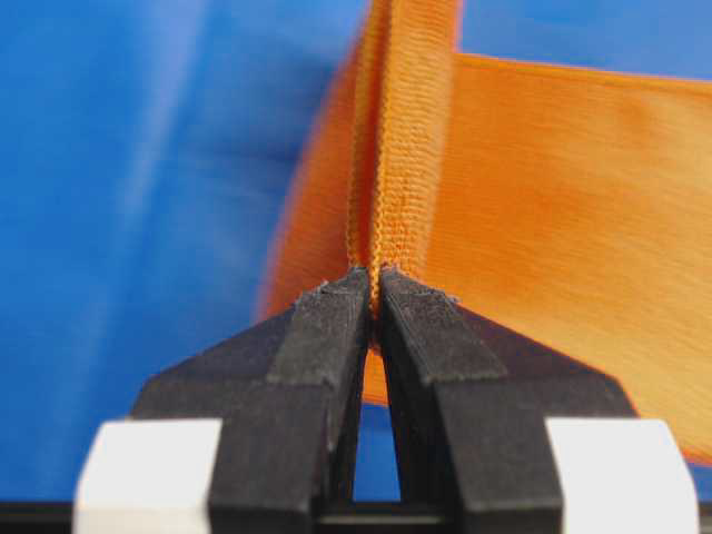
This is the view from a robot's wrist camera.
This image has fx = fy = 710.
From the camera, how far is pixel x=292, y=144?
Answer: 28.0 cm
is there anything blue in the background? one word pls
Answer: Yes
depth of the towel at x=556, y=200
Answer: 24.7 cm
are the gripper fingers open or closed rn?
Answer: The fingers are closed together at their tips.
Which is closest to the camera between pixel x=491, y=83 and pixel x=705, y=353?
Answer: pixel x=705, y=353
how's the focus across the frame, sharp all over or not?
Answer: It's sharpest around the fingertips, while the background is blurry.
